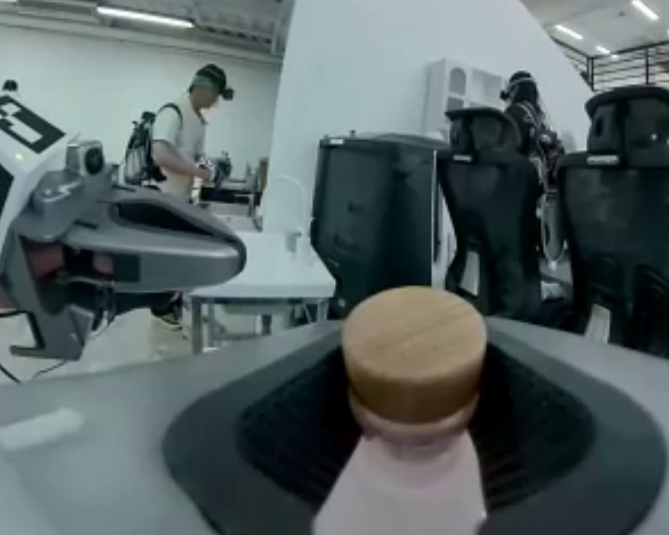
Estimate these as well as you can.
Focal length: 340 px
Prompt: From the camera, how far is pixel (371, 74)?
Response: 7.8 feet

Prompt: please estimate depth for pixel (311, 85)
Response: 5.7 feet

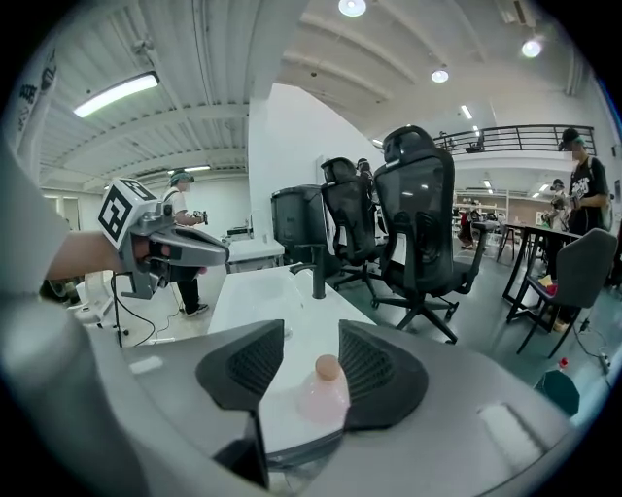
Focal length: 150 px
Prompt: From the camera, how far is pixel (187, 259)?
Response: 0.5 feet

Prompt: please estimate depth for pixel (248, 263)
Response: 3.6 feet

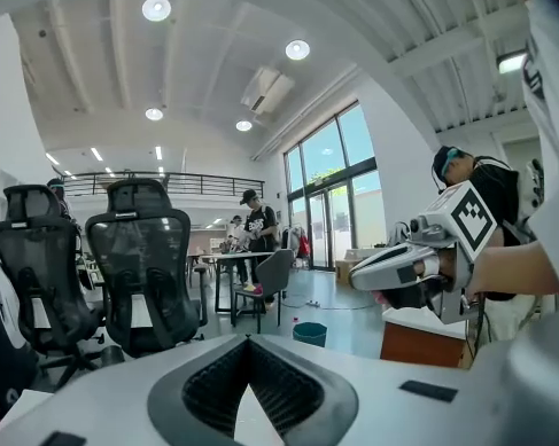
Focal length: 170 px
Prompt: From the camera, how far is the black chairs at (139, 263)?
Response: 2.0 feet

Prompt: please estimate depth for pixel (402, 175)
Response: 9.8 feet

